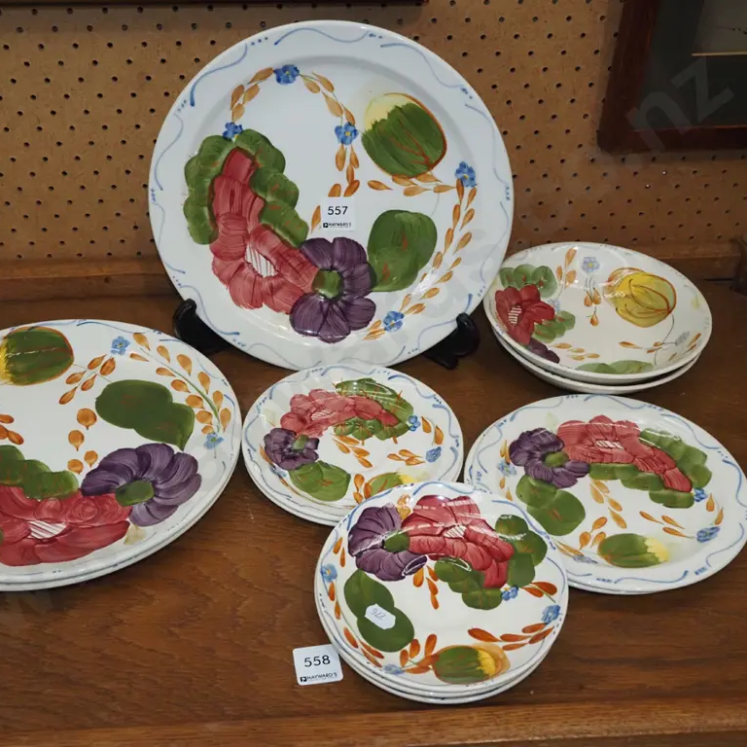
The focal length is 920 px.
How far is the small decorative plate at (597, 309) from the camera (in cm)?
72.2
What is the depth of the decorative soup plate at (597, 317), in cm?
72.2
